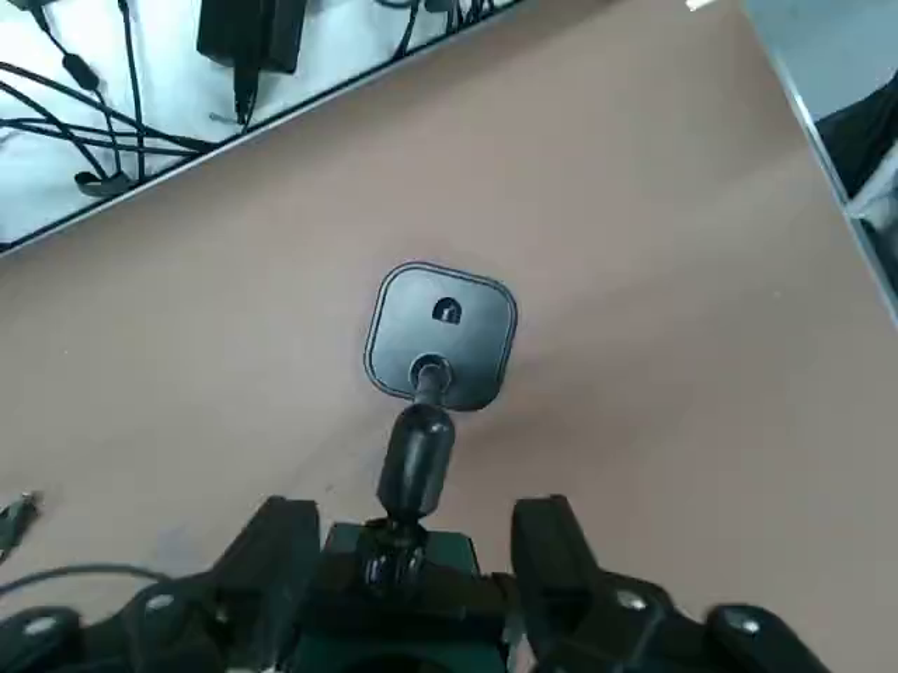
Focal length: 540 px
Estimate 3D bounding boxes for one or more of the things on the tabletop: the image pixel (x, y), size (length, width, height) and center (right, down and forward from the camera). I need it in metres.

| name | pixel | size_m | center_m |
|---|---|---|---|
| black cable connector | [246, 79] | [0.044, 0.023, 0.030] | [-0.182, -0.213, 0.483] |

